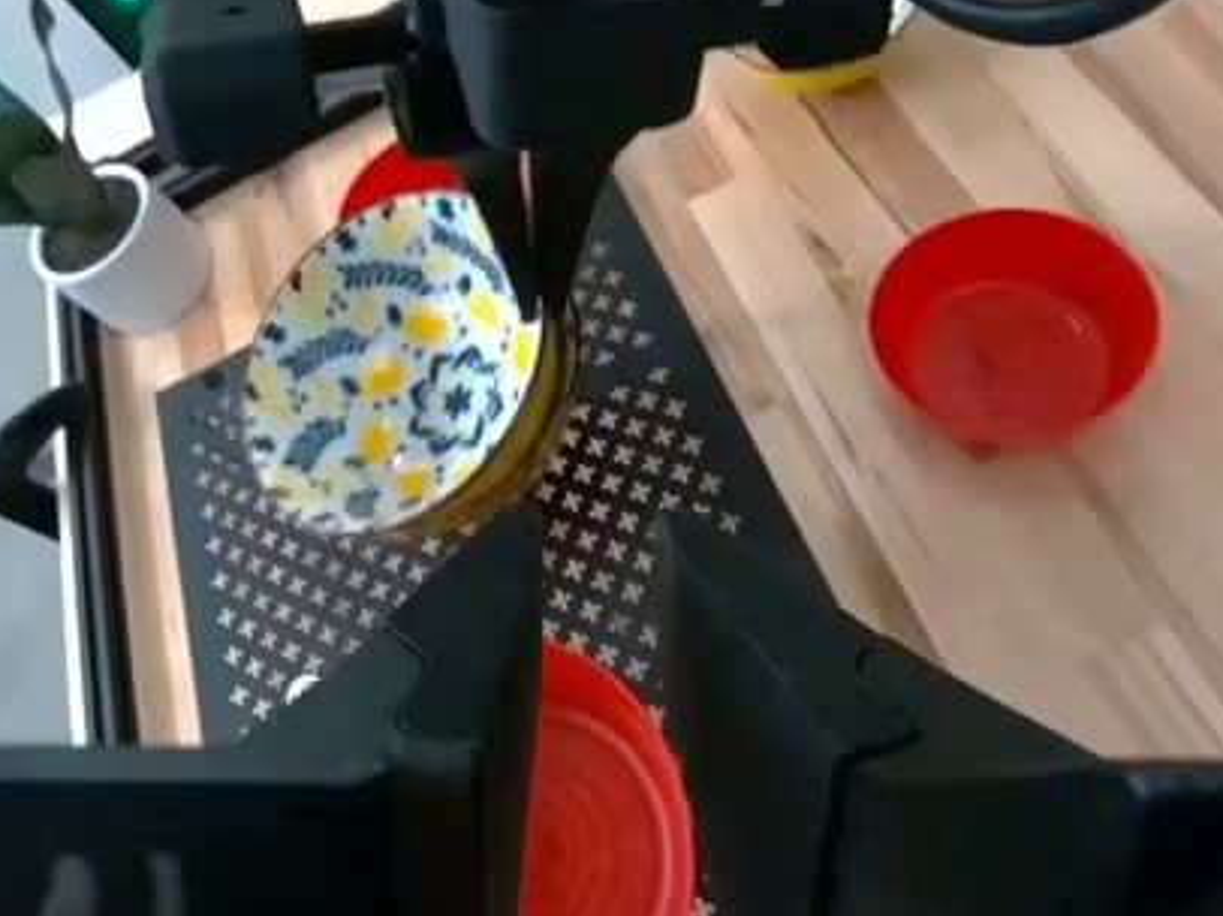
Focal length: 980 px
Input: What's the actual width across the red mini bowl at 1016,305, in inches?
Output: I'd estimate 4.5 in.
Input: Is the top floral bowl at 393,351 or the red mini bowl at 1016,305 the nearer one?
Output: the top floral bowl
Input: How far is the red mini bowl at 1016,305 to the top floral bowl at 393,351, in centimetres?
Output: My estimate is 32.1 cm.
